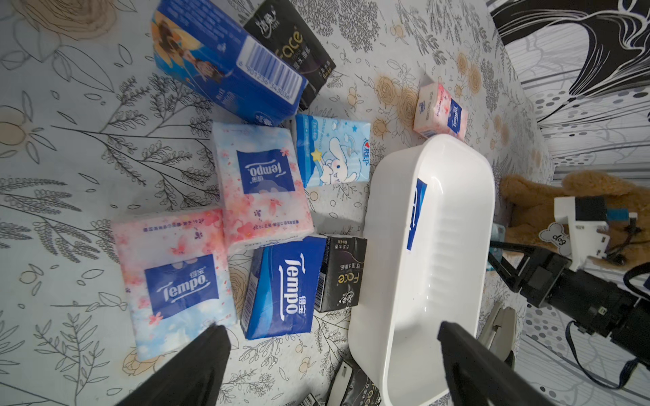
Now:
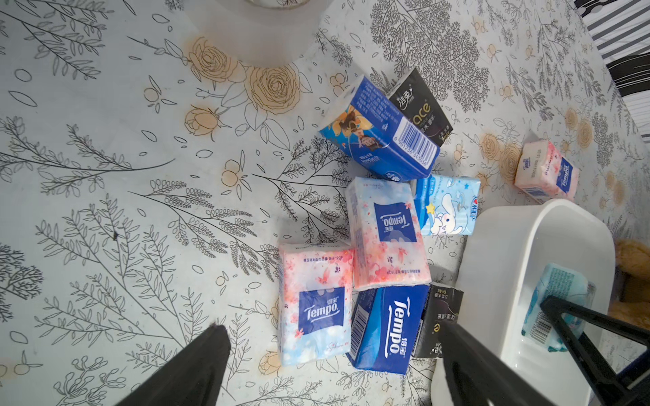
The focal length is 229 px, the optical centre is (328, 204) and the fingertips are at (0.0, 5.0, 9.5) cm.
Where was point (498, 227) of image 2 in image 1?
[391, 170]
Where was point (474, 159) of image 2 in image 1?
[370, 104]
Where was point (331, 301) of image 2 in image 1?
[195, 274]
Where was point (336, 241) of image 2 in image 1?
[208, 205]
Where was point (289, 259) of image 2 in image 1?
[120, 232]
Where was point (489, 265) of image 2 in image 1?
[385, 208]
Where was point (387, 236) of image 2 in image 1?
[255, 188]
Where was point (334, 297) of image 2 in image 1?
[200, 268]
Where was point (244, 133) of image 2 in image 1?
[22, 66]
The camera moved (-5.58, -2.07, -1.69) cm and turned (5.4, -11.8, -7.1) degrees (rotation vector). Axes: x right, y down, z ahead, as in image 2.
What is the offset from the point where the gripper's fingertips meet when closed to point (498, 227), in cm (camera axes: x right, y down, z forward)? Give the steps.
Same point in image 1: (391, 170)
Lens distortion: small
Without the rotation = (391, 170) rotated by (-5.4, 11.8, 7.1) degrees = (448, 202)
Shift in x = 448 − 498 = -50 px
Pixels from centre = 448 − 328 = 120 px
Depth = (focal length × move right − pixels from centre × move ahead) / shift = (229 × (-5.58) − 120 × (-1.69)) / (-50) = (-1277.82 − (-202.8)) / (-50) = -1075.02 / (-50) = 21.5 cm
Right of the camera = (x − centre x) × depth / focal length = (498 − 328) × 21.5 / 229 = 16.0 cm
Down from the camera = (y − centre y) × depth / focal length = (227 − 204) × 21.5 / 229 = 2.2 cm
Offset = (right, down, depth) − fingertips = (16.0, 2.2, 21.5) − (0.0, 5.0, 9.5) = (16.0, -2.8, 12.0) cm
Between the fingers? no
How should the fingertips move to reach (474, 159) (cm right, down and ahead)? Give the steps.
Same point in image 1: (370, 104)
Lens distortion: small
Without the rotation = (370, 104) rotated by (-5.4, 11.8, 7.1) degrees = (430, 132)
Shift in x = 430 − 474 = -44 px
Pixels from centre = 430 − 328 = 102 px
Depth = (focal length × move right − pixels from centre × move ahead) / shift = (229 × (-5.58) − 102 × (-1.69)) / (-44) = (-1277.82 − (-172.38)) / (-44) = -1105.44 / (-44) = 25.1 cm
Right of the camera ≈ 15.9 cm
Down from the camera ≈ -4.7 cm
Offset = (right, down, depth) − fingertips = (15.9, -4.7, 25.1) − (0.0, 5.0, 9.5) = (15.9, -9.7, 15.6) cm
Between the fingers? no
